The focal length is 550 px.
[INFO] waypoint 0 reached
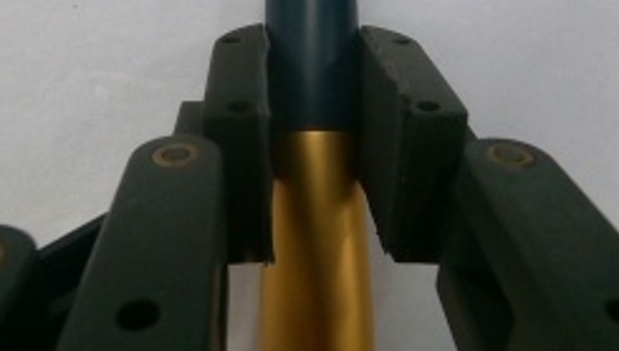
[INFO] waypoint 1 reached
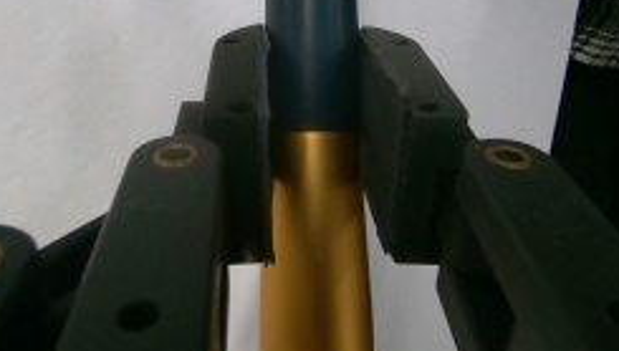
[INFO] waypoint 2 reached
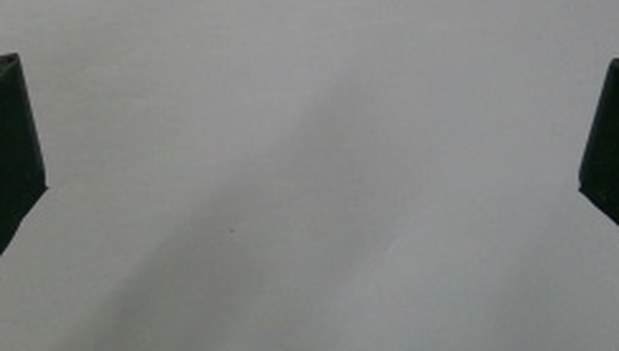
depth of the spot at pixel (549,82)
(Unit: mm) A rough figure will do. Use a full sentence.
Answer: Measured from the camera, the spot at pixel (549,82) is 191 mm away.
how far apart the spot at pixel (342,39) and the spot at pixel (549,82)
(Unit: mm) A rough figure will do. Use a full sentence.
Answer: Taking depth into account, the spot at pixel (342,39) and the spot at pixel (549,82) are 73 mm apart.
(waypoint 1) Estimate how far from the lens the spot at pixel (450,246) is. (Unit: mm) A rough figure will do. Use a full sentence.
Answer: The z-distance from the camera to the spot at pixel (450,246) is 78 mm.
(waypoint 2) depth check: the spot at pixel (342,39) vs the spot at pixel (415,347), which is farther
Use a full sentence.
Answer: Of the spot at pixel (342,39) and the spot at pixel (415,347), the camera is farther from the spot at pixel (342,39).
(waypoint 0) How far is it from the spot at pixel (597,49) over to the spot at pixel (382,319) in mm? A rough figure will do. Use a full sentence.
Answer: In the real scene, the spot at pixel (597,49) and the spot at pixel (382,319) are separated by 71 mm, point to point.
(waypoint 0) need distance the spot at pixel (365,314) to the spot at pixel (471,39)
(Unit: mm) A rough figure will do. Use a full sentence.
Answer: From the spot at pixel (365,314) to the spot at pixel (471,39) it is 58 mm.
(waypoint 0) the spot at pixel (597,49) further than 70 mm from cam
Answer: Yes.
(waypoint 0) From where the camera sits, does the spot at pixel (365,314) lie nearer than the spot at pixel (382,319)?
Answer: Yes.
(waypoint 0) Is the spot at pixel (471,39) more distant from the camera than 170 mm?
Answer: No.
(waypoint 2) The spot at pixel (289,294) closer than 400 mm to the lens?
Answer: Yes.
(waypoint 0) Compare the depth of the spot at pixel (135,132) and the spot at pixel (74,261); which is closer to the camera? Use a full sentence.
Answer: Of the spot at pixel (135,132) and the spot at pixel (74,261), the one in front from the camera's view is the spot at pixel (74,261).
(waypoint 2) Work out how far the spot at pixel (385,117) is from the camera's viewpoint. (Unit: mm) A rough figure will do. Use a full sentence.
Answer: From where the picture was taken, the spot at pixel (385,117) is about 174 mm away.
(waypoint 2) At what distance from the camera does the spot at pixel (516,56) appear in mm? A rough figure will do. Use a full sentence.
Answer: The range from the camera to the spot at pixel (516,56) is 192 mm.
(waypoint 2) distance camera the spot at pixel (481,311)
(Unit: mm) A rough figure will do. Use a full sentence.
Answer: The spot at pixel (481,311) is at a depth of 157 mm.
